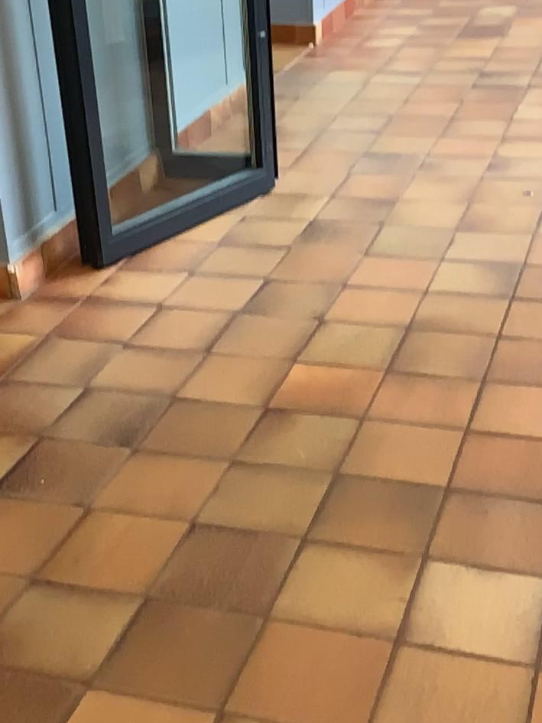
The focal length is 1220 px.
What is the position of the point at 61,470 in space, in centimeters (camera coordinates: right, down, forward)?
(-49, 25, 284)

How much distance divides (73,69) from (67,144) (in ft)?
0.75

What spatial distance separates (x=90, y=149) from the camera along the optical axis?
3.78 metres

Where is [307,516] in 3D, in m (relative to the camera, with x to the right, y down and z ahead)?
(0.08, 0.33, 2.63)

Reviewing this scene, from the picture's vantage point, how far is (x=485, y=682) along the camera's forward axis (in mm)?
2148

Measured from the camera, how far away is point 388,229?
410cm

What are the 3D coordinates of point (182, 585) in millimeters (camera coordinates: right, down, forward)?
(-176, 441, 2423)

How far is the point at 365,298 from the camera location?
3.62 m

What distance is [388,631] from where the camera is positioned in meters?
2.28

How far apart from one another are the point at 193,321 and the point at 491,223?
45.9 inches

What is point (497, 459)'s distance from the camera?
2797 millimetres

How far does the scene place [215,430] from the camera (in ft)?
9.78

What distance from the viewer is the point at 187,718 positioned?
2.10m

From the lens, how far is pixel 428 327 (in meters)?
3.42
